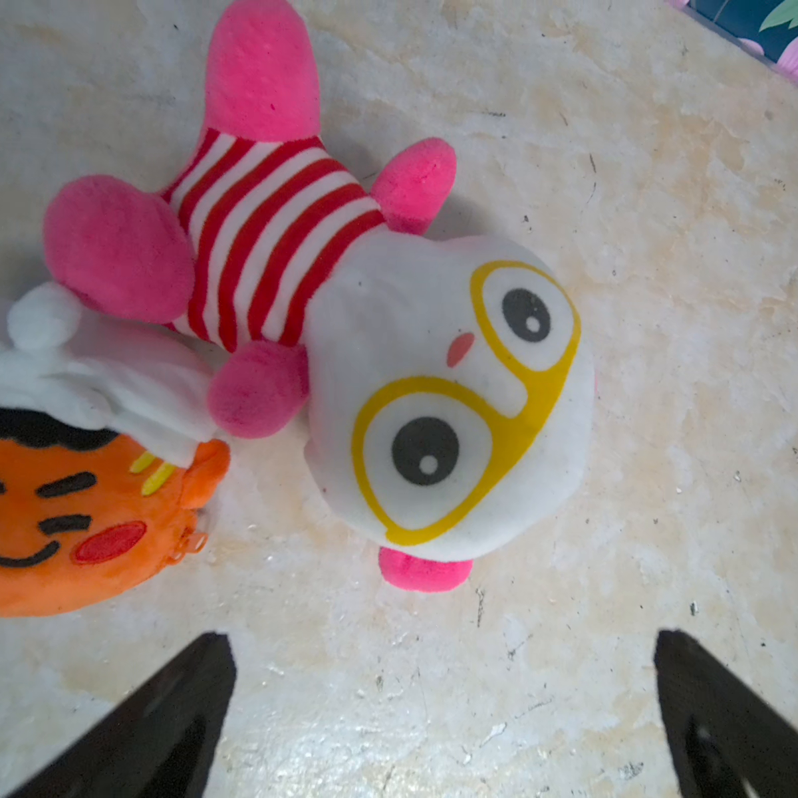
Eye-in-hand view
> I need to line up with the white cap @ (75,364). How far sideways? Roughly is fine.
11cm left
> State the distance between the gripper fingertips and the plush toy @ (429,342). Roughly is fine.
8cm
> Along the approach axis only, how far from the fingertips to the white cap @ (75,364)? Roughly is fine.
6cm
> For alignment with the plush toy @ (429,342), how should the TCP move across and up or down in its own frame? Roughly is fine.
1cm left; 4cm up
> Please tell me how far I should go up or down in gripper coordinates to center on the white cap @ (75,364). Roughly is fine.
4cm up
